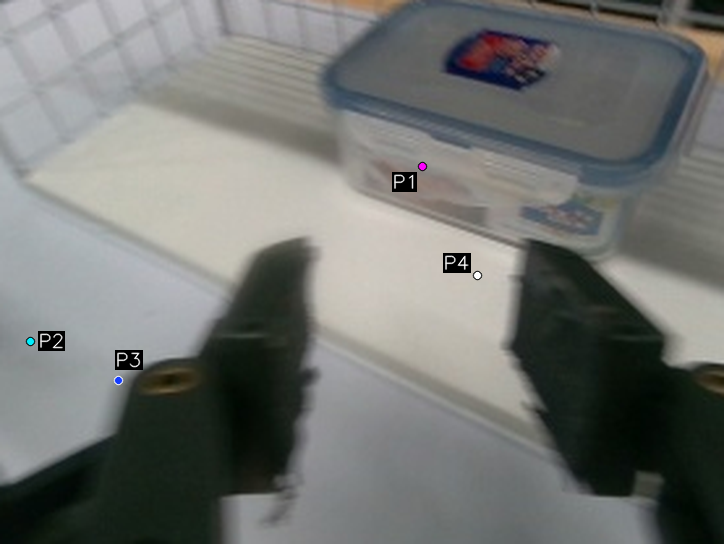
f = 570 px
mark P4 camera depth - 207 millimetres.
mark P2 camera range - 220 millimetres.
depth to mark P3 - 205 millimetres.
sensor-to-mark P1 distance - 202 millimetres.
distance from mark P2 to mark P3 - 46 millimetres.
